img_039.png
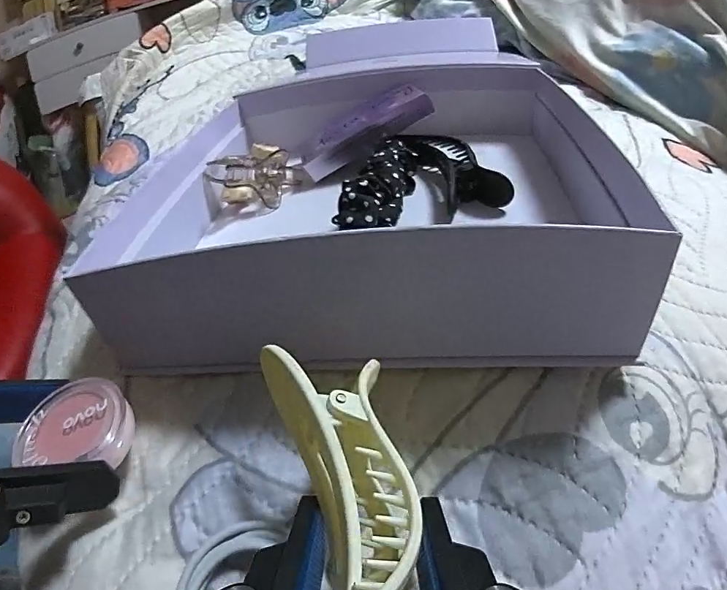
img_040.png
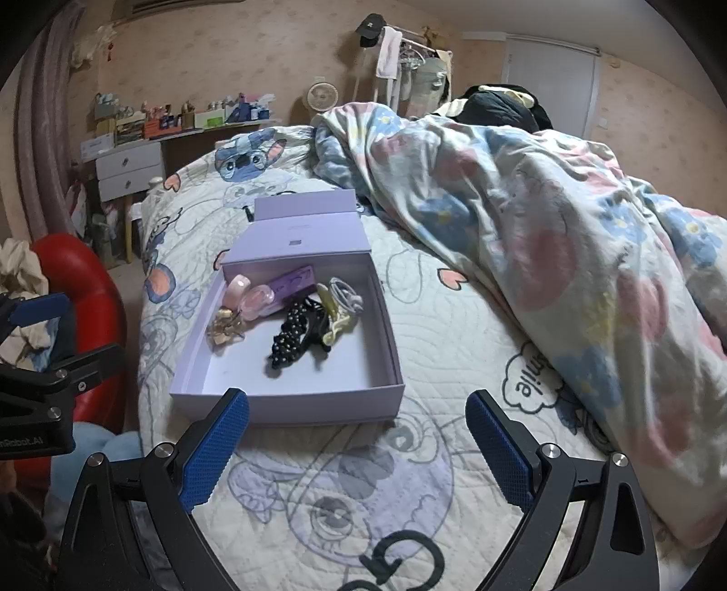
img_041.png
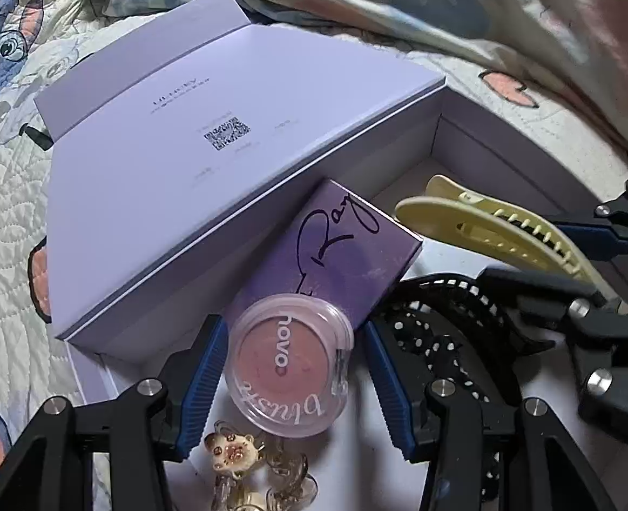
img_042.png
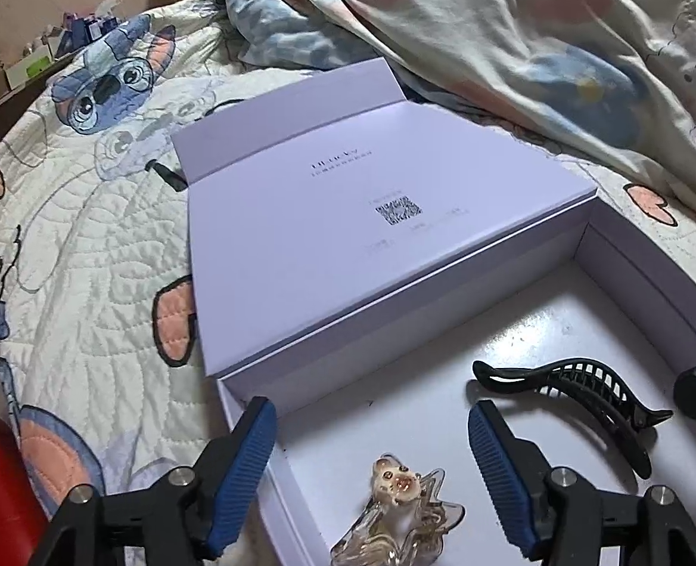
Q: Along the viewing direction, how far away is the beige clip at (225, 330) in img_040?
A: around 32.9 centimeters
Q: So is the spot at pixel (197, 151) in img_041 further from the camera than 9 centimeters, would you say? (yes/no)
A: yes
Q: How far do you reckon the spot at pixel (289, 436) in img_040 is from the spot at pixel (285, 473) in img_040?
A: around 3.9 centimeters
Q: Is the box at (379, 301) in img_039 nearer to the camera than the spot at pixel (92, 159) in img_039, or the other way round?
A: the box at (379, 301) in img_039
